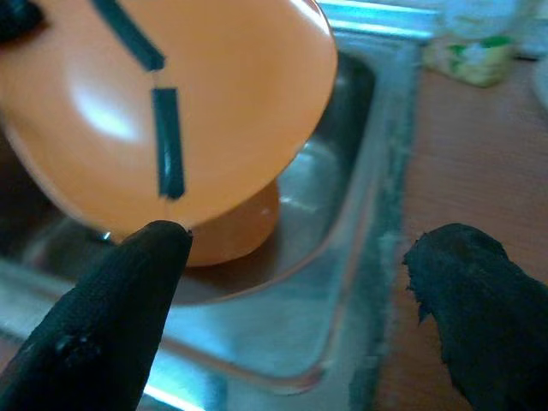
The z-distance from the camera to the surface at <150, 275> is 7.7 cm.
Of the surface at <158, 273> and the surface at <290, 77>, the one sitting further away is the surface at <290, 77>.
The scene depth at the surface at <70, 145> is 19.5 cm.
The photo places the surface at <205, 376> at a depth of 12.8 cm.
